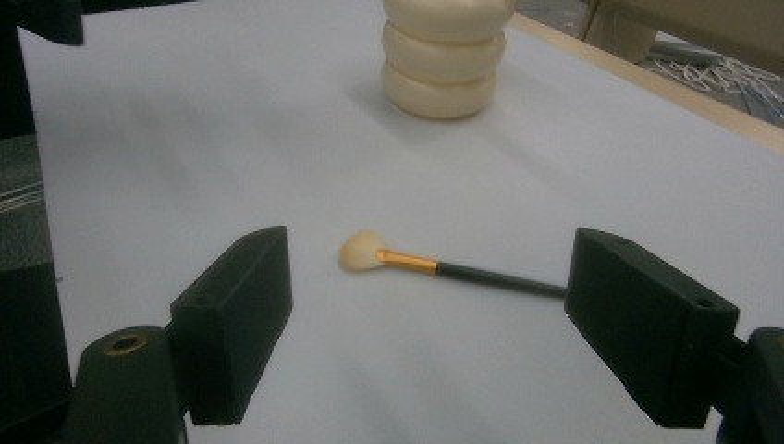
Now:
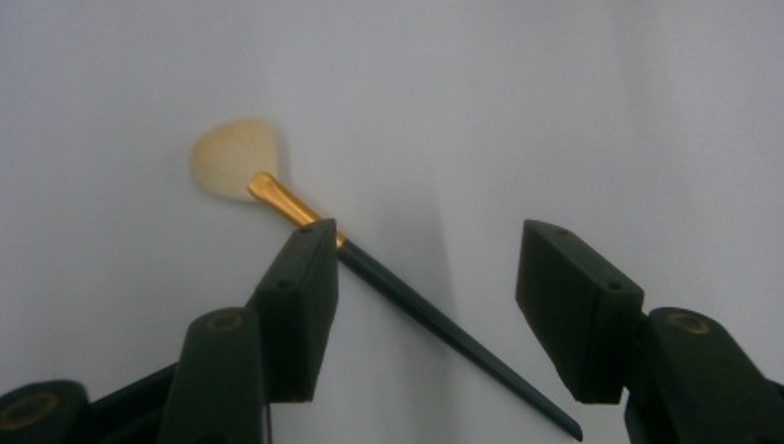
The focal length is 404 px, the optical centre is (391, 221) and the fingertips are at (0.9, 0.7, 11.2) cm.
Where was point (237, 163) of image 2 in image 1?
[366, 247]
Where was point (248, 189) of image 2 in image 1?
[377, 258]
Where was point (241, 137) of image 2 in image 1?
[363, 237]
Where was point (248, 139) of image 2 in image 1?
[366, 237]
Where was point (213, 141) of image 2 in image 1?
[348, 244]
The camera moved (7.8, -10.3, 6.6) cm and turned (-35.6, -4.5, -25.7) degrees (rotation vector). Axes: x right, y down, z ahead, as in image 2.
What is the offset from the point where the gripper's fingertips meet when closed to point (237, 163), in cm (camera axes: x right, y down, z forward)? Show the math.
Same point in image 1: (366, 247)
Lens distortion: small
With the camera's turn undone = (366, 247) rotated by (35.6, 4.5, 25.7) degrees = (450, -30)
Parallax in x = 450 - 237 = 213 px
Pixels from centre = 450 - 391 = 59 px
Depth = (focal length * move right - pixels from centre * move ahead) / parallax = (404 * 7.8 - 59 * 6.6) / 213 = (3151.2 - 389.4) / 213 = 2761.8 / 213 = 13.0 cm
Right of the camera = (x - centre x) * depth / focal length = (237 - 391) * 13.0 / 404 = -5.0 cm
Down from the camera = (y - centre y) * depth / focal length = (163 - 221) * 13.0 / 404 = -1.9 cm
Offset = (right, down, depth) - fingertips = (-5.0, -1.9, 13.0) - (0.9, 0.7, 11.2) = (-5.9, -2.6, 1.8) cm
Between the fingers? no
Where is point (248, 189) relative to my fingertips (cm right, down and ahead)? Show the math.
Same point in image 1: (377, 258)
Lens distortion: small
With the camera's turn undone = (377, 258) rotated by (35.6, 4.5, 25.7) degrees = (455, -10)
Parallax in x = 455 - 248 = 207 px
Pixels from centre = 455 - 391 = 64 px
Depth = (focal length * move right - pixels from centre * move ahead) / parallax = (404 * 7.8 - 64 * 6.6) / 207 = (3151.2 - 422.4) / 207 = 2728.8 / 207 = 13.2 cm
Right of the camera = (x - centre x) * depth / focal length = (248 - 391) * 13.2 / 404 = -4.7 cm
Down from the camera = (y - centre y) * depth / focal length = (189 - 221) * 13.2 / 404 = -1.0 cm
Offset = (right, down, depth) - fingertips = (-4.7, -1.0, 13.2) - (0.9, 0.7, 11.2) = (-5.6, -1.7, 2.0) cm
Between the fingers? no
